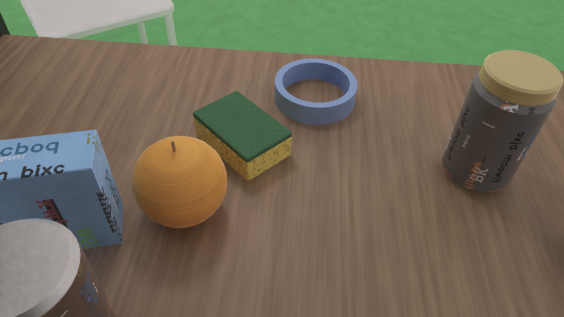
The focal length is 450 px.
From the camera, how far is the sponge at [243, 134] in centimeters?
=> 42.7 cm
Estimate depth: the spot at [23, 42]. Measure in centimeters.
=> 58.8 cm
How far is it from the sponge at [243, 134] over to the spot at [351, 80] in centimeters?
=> 15.4 cm
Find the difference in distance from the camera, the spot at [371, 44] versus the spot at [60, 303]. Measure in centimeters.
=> 203.0 cm
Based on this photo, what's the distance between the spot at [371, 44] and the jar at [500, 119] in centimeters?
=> 197.9 cm
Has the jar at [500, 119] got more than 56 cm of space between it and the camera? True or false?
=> false
